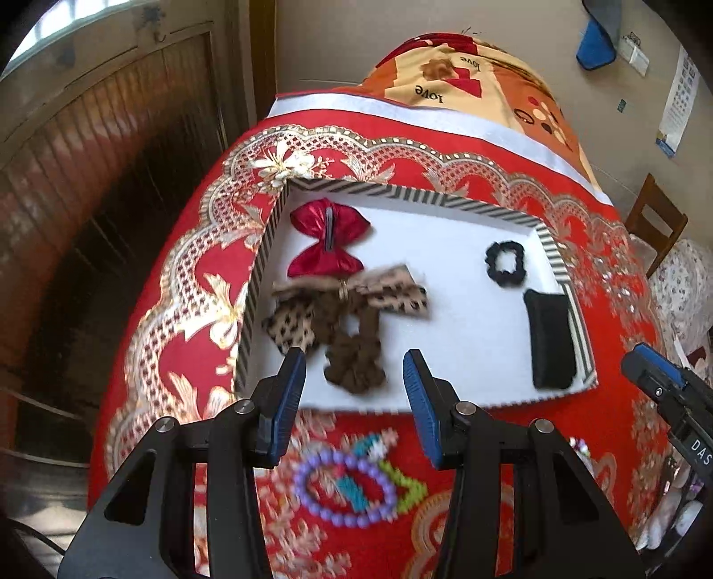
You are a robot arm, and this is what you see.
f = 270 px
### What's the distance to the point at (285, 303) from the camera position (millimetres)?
~221 millimetres.

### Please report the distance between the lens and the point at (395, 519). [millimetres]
~152 millimetres.

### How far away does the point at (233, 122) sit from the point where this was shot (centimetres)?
~52 centimetres.

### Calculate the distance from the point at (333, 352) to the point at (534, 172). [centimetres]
~43 centimetres.

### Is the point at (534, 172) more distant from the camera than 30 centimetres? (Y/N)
Y.

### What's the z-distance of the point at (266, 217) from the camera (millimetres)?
~289 millimetres.

